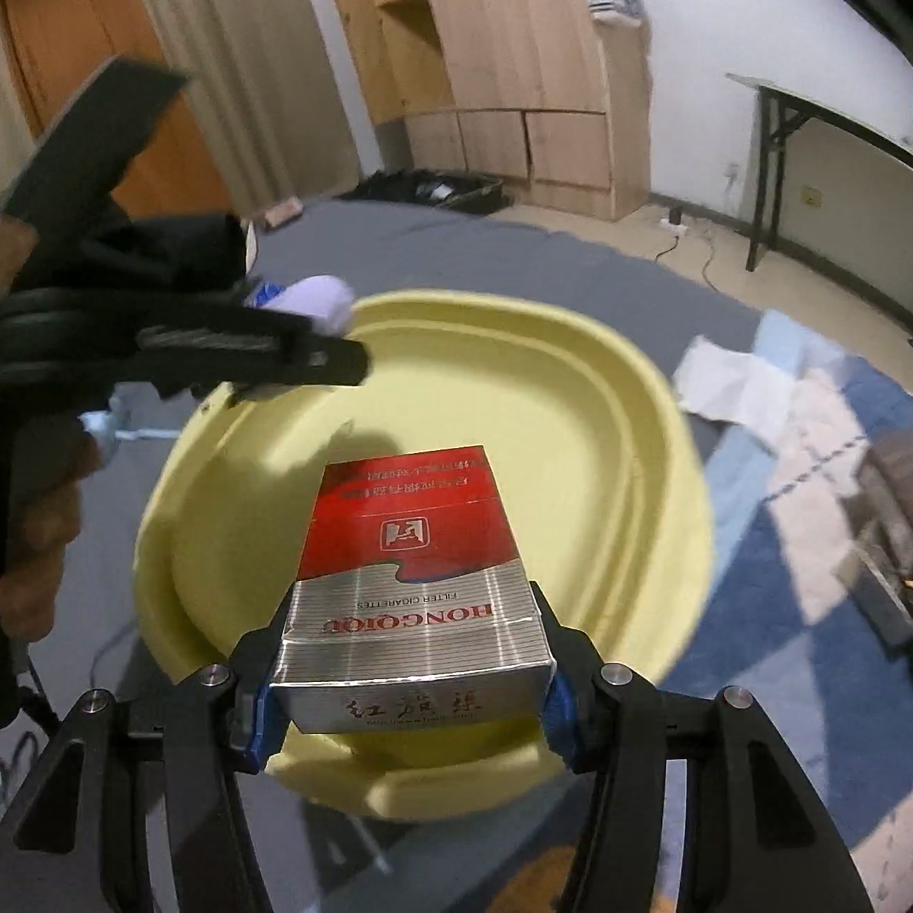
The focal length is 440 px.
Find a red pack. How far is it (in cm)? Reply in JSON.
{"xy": [414, 619], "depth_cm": 9.0}
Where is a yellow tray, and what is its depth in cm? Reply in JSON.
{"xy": [581, 429], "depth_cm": 18.3}
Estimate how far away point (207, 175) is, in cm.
120.4
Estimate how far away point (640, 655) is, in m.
0.108
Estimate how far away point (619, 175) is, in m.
1.206
